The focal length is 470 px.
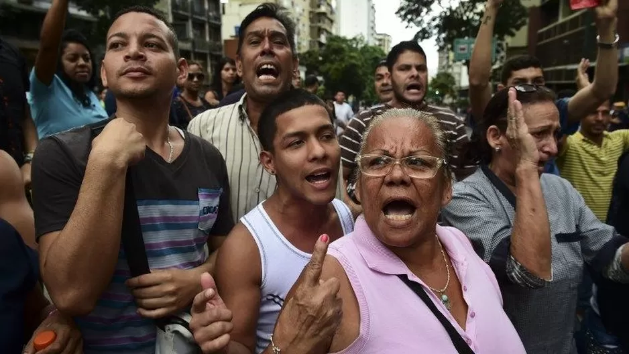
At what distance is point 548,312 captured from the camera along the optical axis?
2189 millimetres

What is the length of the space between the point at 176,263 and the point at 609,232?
2.11 m

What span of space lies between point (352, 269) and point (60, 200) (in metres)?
1.08

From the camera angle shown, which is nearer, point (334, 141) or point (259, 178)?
point (334, 141)

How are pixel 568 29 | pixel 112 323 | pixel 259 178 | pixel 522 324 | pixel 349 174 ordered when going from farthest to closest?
pixel 568 29
pixel 349 174
pixel 259 178
pixel 522 324
pixel 112 323

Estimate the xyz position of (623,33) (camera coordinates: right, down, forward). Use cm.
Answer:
(1450, -675, 2186)

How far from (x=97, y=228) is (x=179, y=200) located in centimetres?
40

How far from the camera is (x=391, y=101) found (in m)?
4.60

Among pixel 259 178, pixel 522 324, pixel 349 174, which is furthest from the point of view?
pixel 349 174

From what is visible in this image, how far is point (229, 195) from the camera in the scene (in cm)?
235

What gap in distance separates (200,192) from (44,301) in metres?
0.80

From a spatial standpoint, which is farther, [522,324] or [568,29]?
[568,29]

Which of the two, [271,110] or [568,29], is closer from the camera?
[271,110]

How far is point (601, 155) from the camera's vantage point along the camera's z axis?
440cm

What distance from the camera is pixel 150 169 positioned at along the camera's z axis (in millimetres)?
1884

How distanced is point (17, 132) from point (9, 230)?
1.94 metres

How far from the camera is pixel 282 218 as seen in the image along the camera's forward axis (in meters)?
2.12

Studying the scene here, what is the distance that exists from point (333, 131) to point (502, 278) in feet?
3.44

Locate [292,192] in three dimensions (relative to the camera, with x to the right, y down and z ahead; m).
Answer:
(-0.10, 0.07, 2.18)

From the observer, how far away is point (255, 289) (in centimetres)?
190

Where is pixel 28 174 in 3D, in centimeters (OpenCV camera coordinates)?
(-193, -2, 314)

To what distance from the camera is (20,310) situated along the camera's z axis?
1.75m

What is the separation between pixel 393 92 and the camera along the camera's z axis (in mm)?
4344
